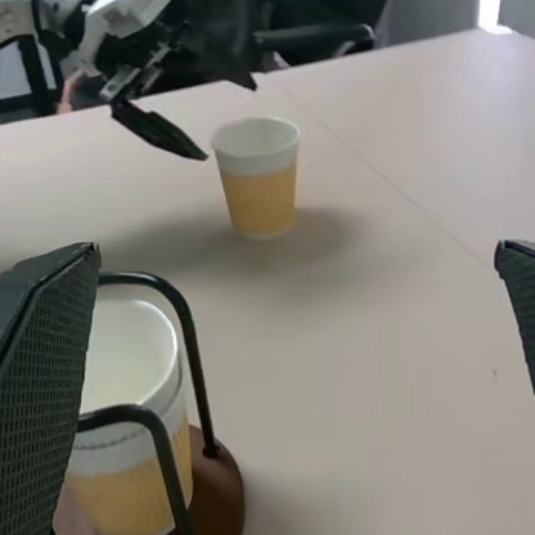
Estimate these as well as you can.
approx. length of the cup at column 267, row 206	0.10 metres
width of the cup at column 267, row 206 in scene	0.06 metres
